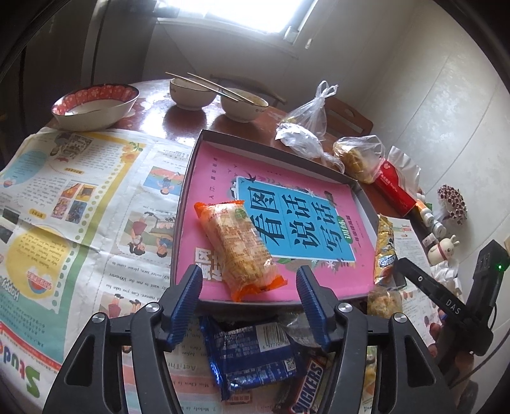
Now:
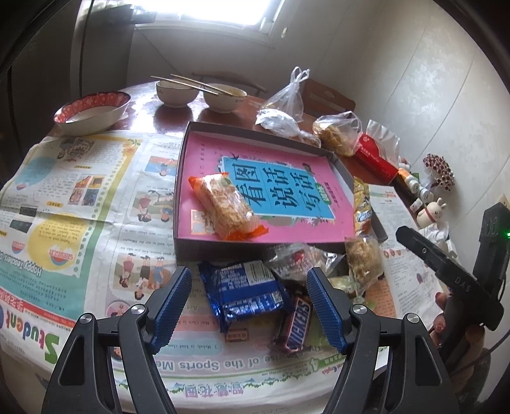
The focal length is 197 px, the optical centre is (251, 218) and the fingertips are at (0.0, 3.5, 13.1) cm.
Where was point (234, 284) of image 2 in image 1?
[243, 350]
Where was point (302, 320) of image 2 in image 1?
[313, 385]
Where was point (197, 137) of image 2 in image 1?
[209, 149]
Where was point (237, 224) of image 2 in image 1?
[252, 278]
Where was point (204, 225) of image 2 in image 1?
[209, 269]
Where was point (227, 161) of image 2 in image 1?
[242, 183]
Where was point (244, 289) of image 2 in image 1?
[254, 356]
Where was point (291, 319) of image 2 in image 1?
[301, 384]
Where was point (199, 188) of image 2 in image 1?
[207, 219]
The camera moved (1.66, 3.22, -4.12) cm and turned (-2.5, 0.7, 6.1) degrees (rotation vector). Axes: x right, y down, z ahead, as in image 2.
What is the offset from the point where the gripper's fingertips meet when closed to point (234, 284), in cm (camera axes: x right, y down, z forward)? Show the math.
Match in image 1: (243, 350)
Lens distortion: too large to triangulate
Depth ≈ 16.2 cm
Right of the camera ≈ -1.4 cm
Down from the camera ≈ 5.7 cm
From the fingertips = (right, down, depth) − fingertips = (-1.4, 5.7, 16.2) − (0.0, 3.5, 13.1) = (-1.4, 2.2, 3.1) cm
Between the fingers? no
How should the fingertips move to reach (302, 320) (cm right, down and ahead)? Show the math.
Match in image 1: (313, 385)
Lens distortion: too large to triangulate
Depth ≈ 16.1 cm
Right of the camera ≈ 4.8 cm
Down from the camera ≈ 9.5 cm
From the fingertips = (right, down, depth) − fingertips = (4.8, 9.5, 16.1) − (0.0, 3.5, 13.1) = (4.8, 6.0, 3.0) cm
Between the fingers? no
